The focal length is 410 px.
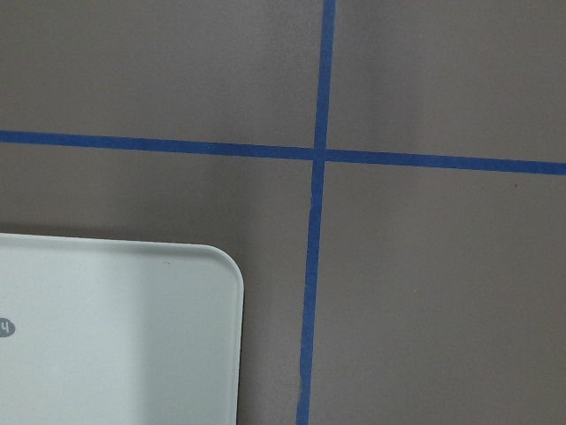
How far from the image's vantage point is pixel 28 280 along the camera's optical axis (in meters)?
0.34

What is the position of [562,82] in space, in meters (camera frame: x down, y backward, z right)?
(-0.107, -0.337, 0.232)

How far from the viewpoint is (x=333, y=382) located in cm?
33.9

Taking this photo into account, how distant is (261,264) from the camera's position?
13.40 inches

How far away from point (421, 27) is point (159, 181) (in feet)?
0.83

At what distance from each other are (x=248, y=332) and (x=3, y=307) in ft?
0.68

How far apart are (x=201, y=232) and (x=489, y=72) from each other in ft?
0.90

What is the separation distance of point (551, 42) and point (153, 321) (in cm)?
40.4

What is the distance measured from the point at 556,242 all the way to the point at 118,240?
36.4cm

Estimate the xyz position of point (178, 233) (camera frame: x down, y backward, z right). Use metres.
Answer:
(0.019, -0.342, -0.088)

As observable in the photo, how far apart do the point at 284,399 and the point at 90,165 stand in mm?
255

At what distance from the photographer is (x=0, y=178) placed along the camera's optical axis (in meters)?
0.34

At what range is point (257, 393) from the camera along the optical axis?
339mm

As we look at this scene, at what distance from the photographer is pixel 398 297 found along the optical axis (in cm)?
33.8

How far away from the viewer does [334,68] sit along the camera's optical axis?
1.117 feet

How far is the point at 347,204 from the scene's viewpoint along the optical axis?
33.9cm

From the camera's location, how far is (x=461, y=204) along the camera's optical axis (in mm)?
338

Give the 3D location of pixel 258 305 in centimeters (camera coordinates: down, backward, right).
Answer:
(7.9, -34.0, -2.0)
